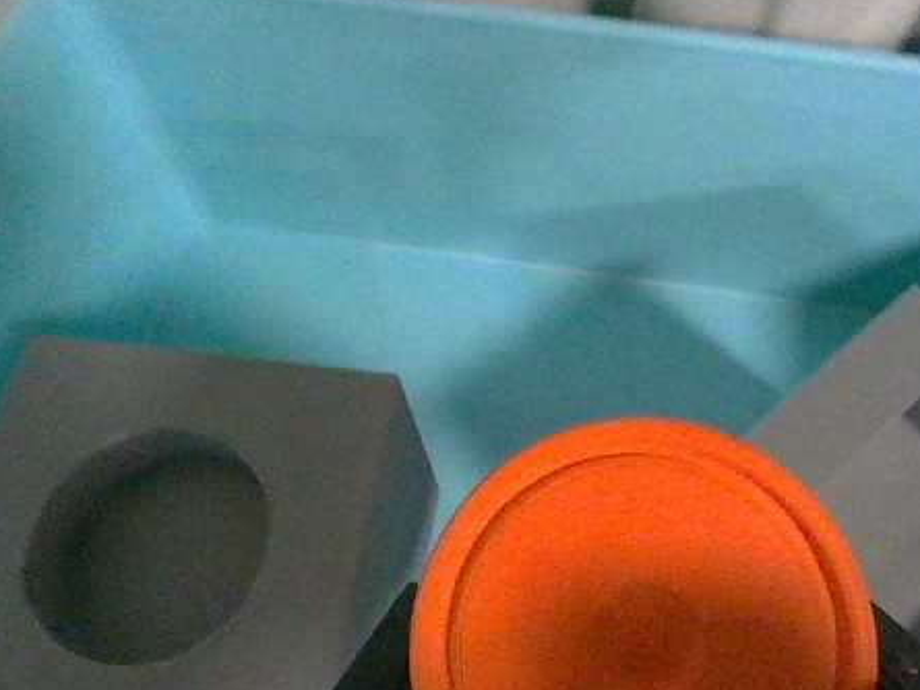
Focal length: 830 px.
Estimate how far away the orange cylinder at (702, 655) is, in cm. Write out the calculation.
Real span ~ 4.5 cm
Edges: (412, 655), (875, 655)
Apparent span = 875 - 412 = 463 px
Depth = focal length * real span / apparent span = 830 * 4.5 / 463 = 8.1 cm
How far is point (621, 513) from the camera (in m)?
0.084
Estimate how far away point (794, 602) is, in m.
0.082
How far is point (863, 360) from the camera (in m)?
0.190
